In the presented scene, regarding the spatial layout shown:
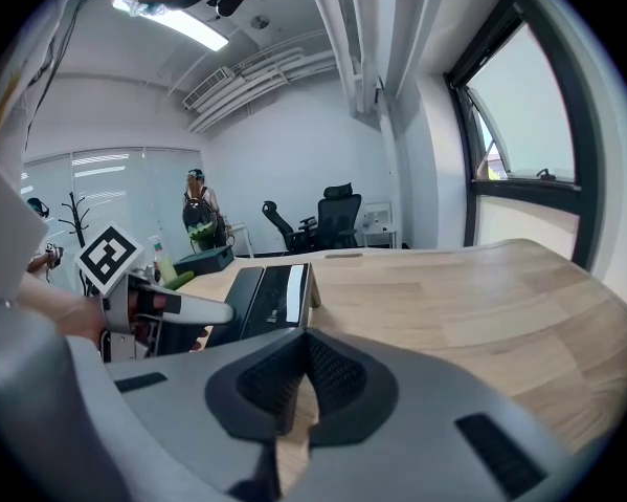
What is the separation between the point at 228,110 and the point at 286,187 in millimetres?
1576

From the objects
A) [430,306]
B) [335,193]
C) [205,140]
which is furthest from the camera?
[205,140]

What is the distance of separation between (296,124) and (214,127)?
5.672 ft

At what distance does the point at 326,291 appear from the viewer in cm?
31.7

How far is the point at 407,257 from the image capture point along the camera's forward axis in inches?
15.28

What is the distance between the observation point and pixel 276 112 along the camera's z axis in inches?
74.97

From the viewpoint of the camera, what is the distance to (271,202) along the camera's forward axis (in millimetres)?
2028

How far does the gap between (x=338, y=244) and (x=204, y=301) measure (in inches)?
61.28

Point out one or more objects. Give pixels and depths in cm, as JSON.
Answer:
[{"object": "person", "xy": [196, 211], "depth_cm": 135.0}]

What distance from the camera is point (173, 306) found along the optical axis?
4.50 inches

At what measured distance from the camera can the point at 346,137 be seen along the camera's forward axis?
1.833 metres

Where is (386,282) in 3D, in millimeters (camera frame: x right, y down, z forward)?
(150, 64, 305)

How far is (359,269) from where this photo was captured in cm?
37.8

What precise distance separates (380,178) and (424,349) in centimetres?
219.1

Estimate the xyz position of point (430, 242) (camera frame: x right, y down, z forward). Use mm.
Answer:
(1012, -71, 1200)

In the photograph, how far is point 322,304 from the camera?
0.281m

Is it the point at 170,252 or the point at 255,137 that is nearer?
the point at 170,252

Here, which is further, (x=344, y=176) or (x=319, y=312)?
(x=344, y=176)
